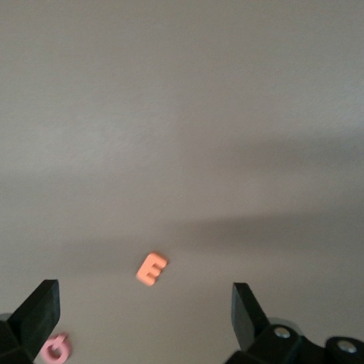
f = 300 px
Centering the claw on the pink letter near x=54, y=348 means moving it 0.116 m to the left and 0.139 m down.
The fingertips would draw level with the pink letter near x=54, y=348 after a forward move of 0.158 m.
